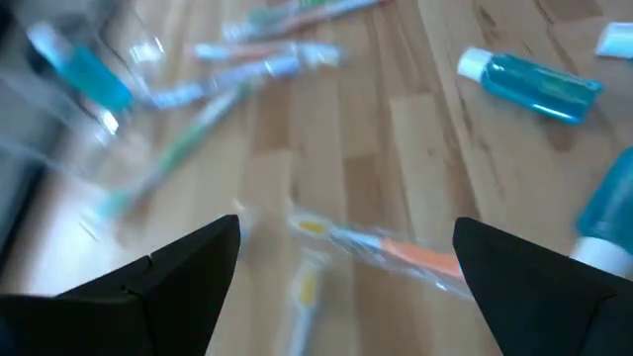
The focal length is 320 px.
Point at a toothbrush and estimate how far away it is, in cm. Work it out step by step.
Location: (122, 198)
Edge pixels: (91, 227), (249, 84)
Apparent span = √((249 - 91)² + (227 - 84)²) = 213 px
Physical span ≈ 19.8 cm
Distance = focal length × physical span / apparent span = 320 × 19.8 / 213 = 29.7 cm
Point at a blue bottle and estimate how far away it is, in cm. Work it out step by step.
Location: (559, 94)
Edge pixels: (521, 104), (534, 64)
Apparent span = √((534 - 521)² + (104 - 64)²) = 42 px
Physical span ≈ 3.0 cm
Distance = focal length × physical span / apparent span = 320 × 3.0 / 42 = 22.9 cm
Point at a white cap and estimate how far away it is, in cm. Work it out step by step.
Location: (476, 57)
Edge pixels: (466, 76), (480, 49)
Apparent span = √((480 - 466)² + (76 - 49)²) = 30 px
Physical span ≈ 2.2 cm
Distance = focal length × physical span / apparent span = 320 × 2.2 / 30 = 23.5 cm
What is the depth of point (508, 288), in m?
0.080
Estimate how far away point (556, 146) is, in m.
0.214
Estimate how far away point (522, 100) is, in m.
0.226
